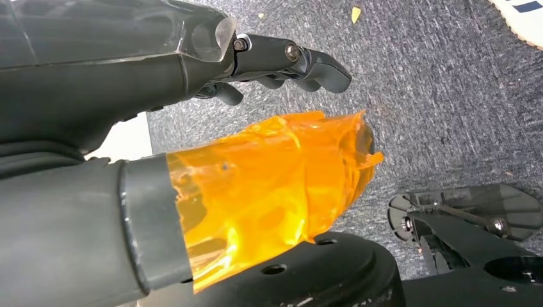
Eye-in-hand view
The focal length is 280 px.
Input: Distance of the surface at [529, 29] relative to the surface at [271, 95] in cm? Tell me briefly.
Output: Around 49.6 centimetres, point to point.
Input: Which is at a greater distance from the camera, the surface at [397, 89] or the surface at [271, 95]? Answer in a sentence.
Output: I'd go with the surface at [271, 95].
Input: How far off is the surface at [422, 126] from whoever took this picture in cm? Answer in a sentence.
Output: Its depth is about 49.4 centimetres.
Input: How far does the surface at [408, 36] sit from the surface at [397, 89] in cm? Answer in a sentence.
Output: It's about 9.6 centimetres.
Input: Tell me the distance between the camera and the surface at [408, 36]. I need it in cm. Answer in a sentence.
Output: Its depth is about 50.2 centimetres.
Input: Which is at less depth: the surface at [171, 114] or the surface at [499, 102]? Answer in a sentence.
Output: I'd say the surface at [499, 102].
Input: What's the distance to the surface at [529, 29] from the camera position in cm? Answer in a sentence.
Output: The camera is 38.8 centimetres from the surface at [529, 29].
